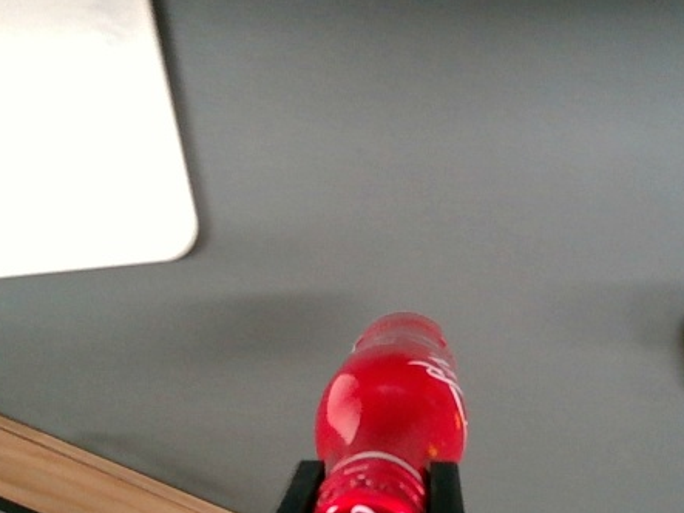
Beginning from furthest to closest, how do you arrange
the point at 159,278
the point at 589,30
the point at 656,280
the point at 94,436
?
the point at 94,436 > the point at 159,278 > the point at 656,280 > the point at 589,30

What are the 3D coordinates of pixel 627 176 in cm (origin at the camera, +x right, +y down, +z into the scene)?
(23.5, -6.6, 47.1)

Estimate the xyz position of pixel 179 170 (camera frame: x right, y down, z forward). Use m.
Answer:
(-0.134, -0.071, 0.519)

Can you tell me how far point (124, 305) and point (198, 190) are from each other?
131 mm

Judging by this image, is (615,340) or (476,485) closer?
(615,340)

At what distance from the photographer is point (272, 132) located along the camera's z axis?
505 mm

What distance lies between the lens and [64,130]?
52.8 cm

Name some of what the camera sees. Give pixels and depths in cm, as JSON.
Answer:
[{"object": "coke bottle", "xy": [382, 453], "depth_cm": 13.6}]

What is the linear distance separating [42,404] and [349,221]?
1.164 ft

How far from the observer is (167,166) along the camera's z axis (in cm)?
52.0

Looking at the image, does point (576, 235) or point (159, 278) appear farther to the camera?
point (159, 278)

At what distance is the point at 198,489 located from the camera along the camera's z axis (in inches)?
23.73

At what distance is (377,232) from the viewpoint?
51.2 centimetres

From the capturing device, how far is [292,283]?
0.54 m

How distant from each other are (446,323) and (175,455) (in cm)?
30.0

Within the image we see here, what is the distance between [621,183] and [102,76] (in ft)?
1.42

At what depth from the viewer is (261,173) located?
515 millimetres

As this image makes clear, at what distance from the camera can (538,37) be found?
1.498 feet
